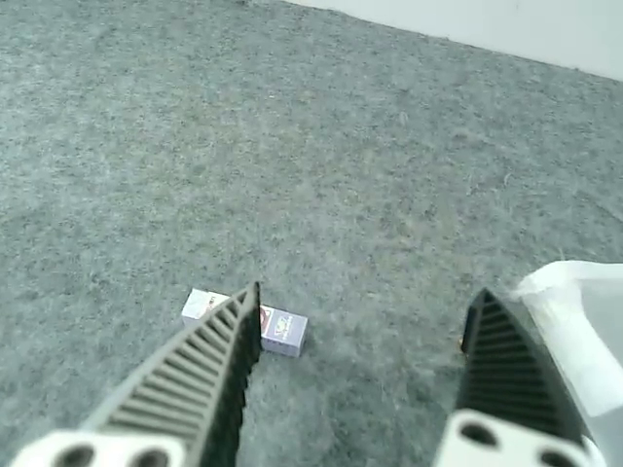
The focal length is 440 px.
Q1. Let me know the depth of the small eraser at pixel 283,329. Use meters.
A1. I'd say 0.203 m.

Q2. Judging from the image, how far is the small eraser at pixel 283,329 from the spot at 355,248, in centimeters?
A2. Roughly 6.3 cm.

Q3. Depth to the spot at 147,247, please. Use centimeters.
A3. It's 23.1 cm away.

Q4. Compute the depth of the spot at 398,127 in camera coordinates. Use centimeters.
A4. Approximately 30.4 cm.

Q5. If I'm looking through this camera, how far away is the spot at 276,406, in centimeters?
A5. Depth: 19.1 cm.

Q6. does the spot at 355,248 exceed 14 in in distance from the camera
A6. No.

